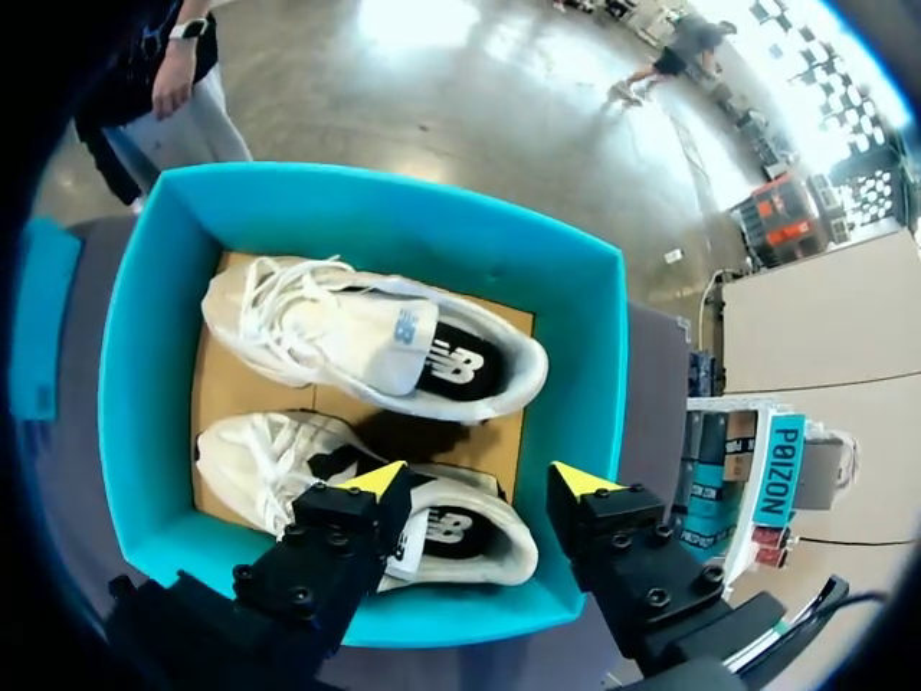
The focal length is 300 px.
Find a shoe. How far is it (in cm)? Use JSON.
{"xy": [407, 346], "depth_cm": 17.6}
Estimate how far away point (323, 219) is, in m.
0.186
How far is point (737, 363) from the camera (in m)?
1.501
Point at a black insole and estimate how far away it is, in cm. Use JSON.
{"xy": [465, 367], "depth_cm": 21.1}
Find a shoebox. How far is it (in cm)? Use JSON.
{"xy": [458, 241], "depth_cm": 21.1}
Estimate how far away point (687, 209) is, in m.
1.890
